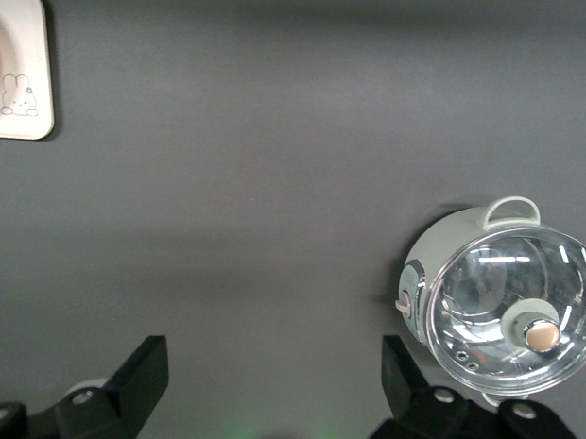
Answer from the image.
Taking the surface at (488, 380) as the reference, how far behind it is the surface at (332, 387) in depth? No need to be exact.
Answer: 0.15 m behind.
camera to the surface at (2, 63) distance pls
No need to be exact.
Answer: 0.55 m, roughly.
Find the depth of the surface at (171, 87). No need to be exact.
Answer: Looks like 0.55 m.
